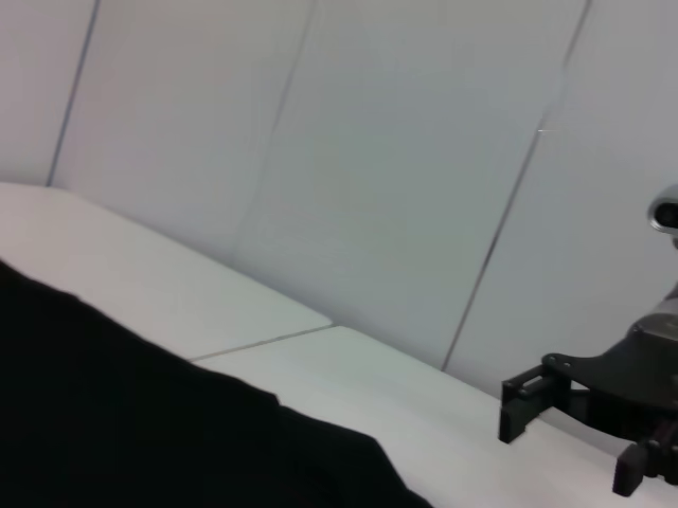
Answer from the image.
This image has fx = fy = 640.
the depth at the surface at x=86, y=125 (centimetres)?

113.4

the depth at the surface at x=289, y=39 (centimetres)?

98.5

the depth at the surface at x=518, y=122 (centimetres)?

86.4

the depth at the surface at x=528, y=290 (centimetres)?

87.0

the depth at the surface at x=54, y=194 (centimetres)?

106.2

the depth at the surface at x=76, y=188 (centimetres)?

114.9

